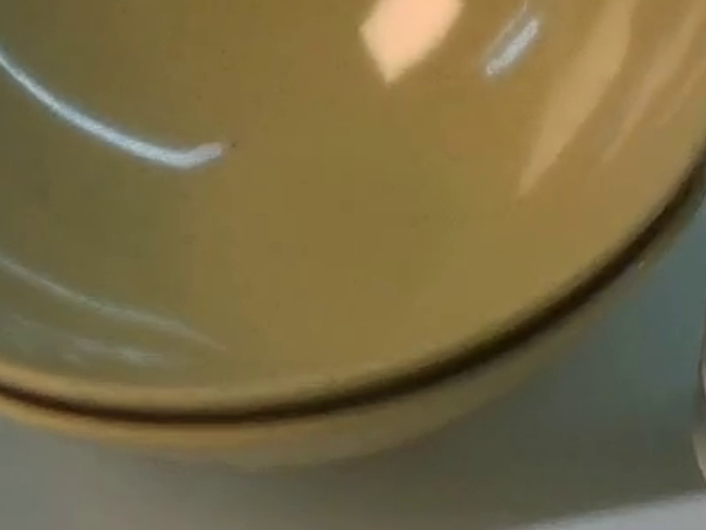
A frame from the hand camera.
Q1. Between the spot at pixel column 409, row 178 and the spot at pixel column 192, row 198, what's the distance? (Unit: centimetres) Use a full sentence.
A1. The spot at pixel column 409, row 178 and the spot at pixel column 192, row 198 are 5.9 cm apart.

Q2. Nearer to camera: the spot at pixel column 409, row 178, or the spot at pixel column 612, row 258? Use a full sentence.
A2. The nearer to the camera, of the spot at pixel column 409, row 178 and the spot at pixel column 612, row 258, is the spot at pixel column 612, row 258.

Q3. Estimate depth: the spot at pixel column 689, row 383. (Unit: centimetres) Use a full sentence.
A3. The depth of the spot at pixel column 689, row 383 is 40.4 cm.

